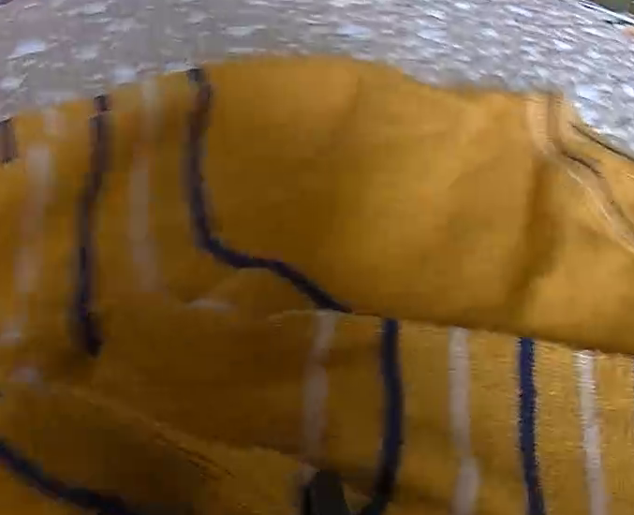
- camera proximity the surface at (x=9, y=337) vs the surface at (x=566, y=182): the surface at (x=9, y=337)
- farther from viewpoint the surface at (x=221, y=335) vs the surface at (x=281, y=131): the surface at (x=281, y=131)
- the surface at (x=26, y=445) distance from lens: 4.8 inches
